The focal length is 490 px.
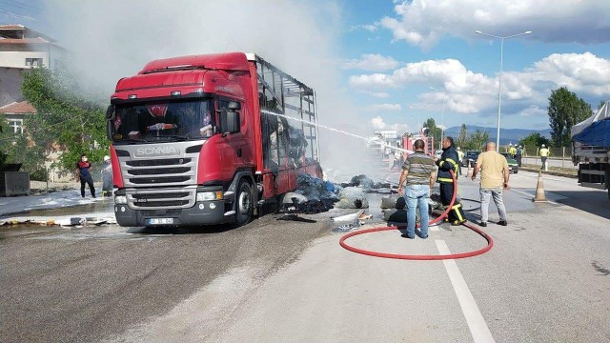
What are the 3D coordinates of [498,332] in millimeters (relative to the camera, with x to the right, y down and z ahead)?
(1552, 1293, 3947)

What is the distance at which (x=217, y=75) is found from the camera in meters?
9.15

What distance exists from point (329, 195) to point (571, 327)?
923 centimetres

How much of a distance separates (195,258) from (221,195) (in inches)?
78.7

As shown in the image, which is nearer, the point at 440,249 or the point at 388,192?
the point at 440,249

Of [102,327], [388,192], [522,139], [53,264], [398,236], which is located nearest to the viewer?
[102,327]

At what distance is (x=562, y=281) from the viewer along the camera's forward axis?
5445 mm

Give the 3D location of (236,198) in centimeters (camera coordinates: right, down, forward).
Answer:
(-130, 52, 938)

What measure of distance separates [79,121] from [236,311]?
97.3ft

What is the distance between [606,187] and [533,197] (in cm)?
248

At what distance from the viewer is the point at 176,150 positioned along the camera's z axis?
27.8ft

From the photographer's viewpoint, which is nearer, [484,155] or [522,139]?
[484,155]

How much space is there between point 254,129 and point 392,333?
22.7 ft

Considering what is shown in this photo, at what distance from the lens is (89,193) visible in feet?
63.2

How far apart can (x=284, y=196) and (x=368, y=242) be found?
445cm

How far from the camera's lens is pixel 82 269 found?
6.58 meters

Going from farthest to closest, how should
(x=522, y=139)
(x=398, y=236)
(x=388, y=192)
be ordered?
(x=522, y=139) → (x=388, y=192) → (x=398, y=236)

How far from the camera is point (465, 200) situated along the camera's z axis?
1389 cm

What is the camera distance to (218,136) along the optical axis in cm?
872

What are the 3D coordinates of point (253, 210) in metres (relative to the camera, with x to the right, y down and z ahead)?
(-1.07, 0.80, 10.20)

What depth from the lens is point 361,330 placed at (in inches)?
160

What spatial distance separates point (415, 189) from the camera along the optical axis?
308 inches

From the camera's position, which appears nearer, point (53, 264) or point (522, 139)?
point (53, 264)
